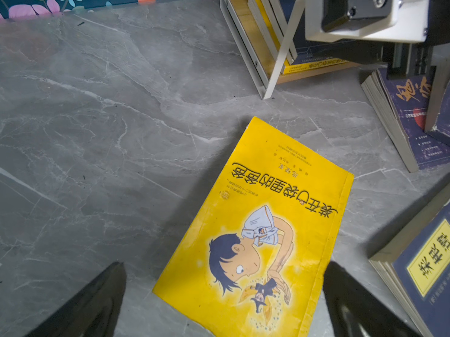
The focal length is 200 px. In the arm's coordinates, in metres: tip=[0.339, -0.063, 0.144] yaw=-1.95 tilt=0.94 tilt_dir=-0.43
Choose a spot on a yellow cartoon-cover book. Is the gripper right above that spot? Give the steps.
Yellow cartoon-cover book: pixel (242, 277)
Spot straight below the gripper: (216, 272)
Gap right in the picture ≈ 0.025 m
Gap up in the picture ≈ -0.004 m
Picture right, in the arm's axes = (cos(yaw), sin(yaw)) = (cos(-1.95), sin(-1.95)) = (-0.370, -0.929)
Picture up, in the arm's axes = (-sin(yaw), cos(yaw)) = (0.929, -0.370)
Move = gap right × picture right + gap up × picture up = 0.025 × (-0.370, -0.929) + (-0.004) × (0.929, -0.370) = (-0.013, -0.022) m
New position = tip + move = (0.339, -0.063) + (-0.013, -0.022) = (0.326, -0.085) m
Distance to move = √((-0.013)² + (-0.022)²) = 0.026 m
Lined up (within 0.02 m)? 0.026 ≥ 0.02, so no
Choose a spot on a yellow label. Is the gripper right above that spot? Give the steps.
Yellow label: pixel (441, 248)
Spot straight below the gripper: (216, 272)
Gap right in the picture ≈ 0.249 m
Gap up in the picture ≈ 0.018 m
Picture right, in the arm's axes = (cos(yaw), sin(yaw)) = (cos(-1.95), sin(-1.95)) = (-0.370, -0.929)
Picture up, in the arm's axes = (-sin(yaw), cos(yaw)) = (0.929, -0.370)
Move = gap right × picture right + gap up × picture up = 0.249 × (-0.370, -0.929) + 0.018 × (0.929, -0.370) = (-0.075, -0.238) m
New position = tip + move = (0.339, -0.063) + (-0.075, -0.238) = (0.264, -0.301) m
Distance to move = √((-0.075)² + (-0.238)²) = 0.250 m
Lined up (within 0.02 m)? 0.250 ≥ 0.02, so no
